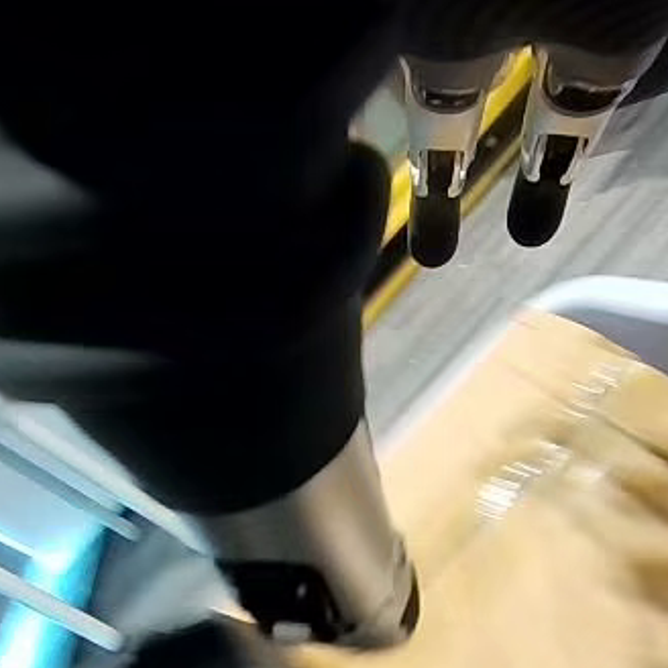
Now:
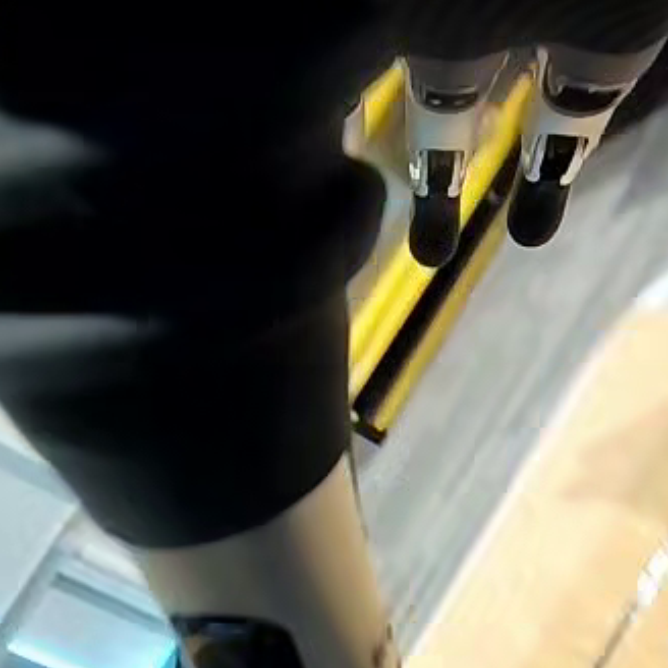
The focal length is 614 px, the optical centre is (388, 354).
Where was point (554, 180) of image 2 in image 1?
on the gripper
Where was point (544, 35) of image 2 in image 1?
on the gripper
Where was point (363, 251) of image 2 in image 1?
on the gripper
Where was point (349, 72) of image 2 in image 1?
on the gripper
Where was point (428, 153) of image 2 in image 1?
on the gripper
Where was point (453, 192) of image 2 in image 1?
on the gripper
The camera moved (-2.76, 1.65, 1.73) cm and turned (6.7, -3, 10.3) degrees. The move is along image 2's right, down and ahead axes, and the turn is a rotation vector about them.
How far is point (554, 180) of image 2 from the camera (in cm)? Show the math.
In image 1: it moves with the camera, so can't triangulate
Depth by eye: about 12.6 cm
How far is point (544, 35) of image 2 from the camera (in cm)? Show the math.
In image 1: it moves with the camera, so can't triangulate
Depth by eye: about 7.1 cm
